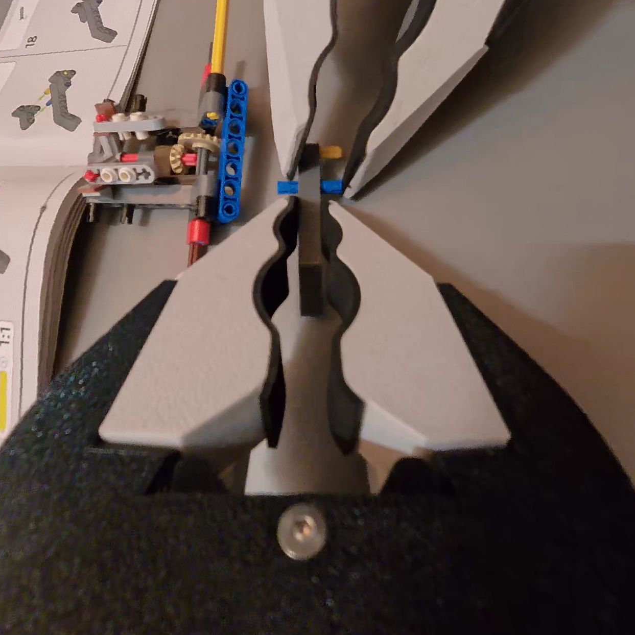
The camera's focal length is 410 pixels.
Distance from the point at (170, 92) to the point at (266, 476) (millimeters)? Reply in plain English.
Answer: A straight line from the point at (266, 476) to the point at (170, 92) would be 172 millimeters long.
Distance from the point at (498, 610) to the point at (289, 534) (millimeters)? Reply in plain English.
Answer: A straight line from the point at (289, 534) to the point at (498, 610) would be 24 millimeters long.
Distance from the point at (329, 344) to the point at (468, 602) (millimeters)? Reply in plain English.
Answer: A straight line from the point at (468, 602) to the point at (329, 344) would be 102 millimeters long.
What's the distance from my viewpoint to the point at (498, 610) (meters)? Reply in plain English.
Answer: The distance from the camera to the point at (498, 610) is 0.051 meters.
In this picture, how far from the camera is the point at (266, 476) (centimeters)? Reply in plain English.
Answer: From the viewpoint of this photo, the point at (266, 476) is 15.0 centimeters away.
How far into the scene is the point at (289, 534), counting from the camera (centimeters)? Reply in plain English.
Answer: The point at (289, 534) appears at a camera distance of 5.6 centimeters.
